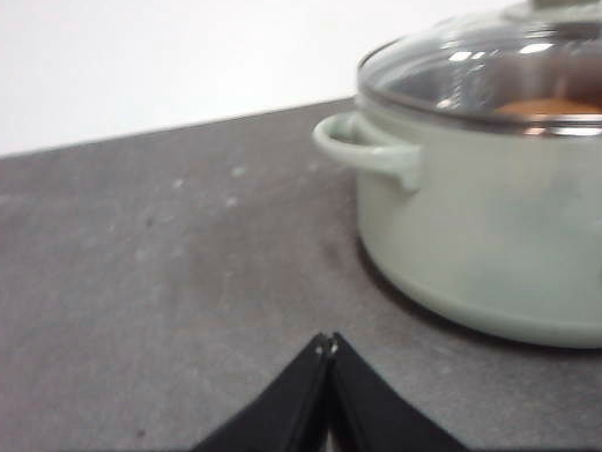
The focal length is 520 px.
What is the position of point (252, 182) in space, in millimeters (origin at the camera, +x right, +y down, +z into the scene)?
(-50, -45, 549)

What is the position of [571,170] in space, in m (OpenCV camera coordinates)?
(0.115, -0.024, 0.219)

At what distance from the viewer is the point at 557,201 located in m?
0.227

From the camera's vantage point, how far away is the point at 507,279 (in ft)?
0.840

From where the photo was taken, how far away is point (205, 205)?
514 mm

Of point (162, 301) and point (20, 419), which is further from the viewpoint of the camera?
point (162, 301)

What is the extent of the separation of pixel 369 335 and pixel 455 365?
5.6 centimetres

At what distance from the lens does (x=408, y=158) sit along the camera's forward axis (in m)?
0.259

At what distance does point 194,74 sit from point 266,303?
0.461m

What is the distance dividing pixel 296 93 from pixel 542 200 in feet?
1.917

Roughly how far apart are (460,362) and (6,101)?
2.133 feet

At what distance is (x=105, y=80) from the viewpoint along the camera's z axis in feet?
2.314

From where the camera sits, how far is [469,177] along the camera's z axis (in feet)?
0.800

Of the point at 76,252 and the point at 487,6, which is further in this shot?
the point at 487,6

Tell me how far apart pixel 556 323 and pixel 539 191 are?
0.073 meters

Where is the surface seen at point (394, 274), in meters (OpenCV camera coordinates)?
(0.057, 0.030, 0.316)

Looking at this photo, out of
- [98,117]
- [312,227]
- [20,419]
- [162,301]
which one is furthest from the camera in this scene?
[98,117]

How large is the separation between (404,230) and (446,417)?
0.331ft

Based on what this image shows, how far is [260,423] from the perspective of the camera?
86 mm

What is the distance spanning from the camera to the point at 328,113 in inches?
28.42

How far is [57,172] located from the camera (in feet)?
2.078

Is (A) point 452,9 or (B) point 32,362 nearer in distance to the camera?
(B) point 32,362

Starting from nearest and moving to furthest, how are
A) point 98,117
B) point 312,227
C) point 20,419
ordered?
point 20,419 < point 312,227 < point 98,117
